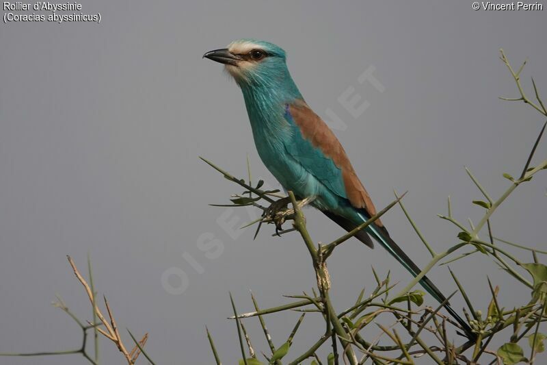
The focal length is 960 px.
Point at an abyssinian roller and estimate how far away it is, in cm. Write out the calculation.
Location: (305, 148)
Edge pixels: (228, 47), (470, 337)
Apparent size = sqrt((470 - 228)**2 + (337 - 47)**2) = 378 px
Actual size ~ 33.0 cm
Depth = focal length * actual size / apparent size = 960 * 33.0 / 378 = 83.8 cm
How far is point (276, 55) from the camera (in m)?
0.871
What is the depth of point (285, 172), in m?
0.832
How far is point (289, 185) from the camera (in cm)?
83.8
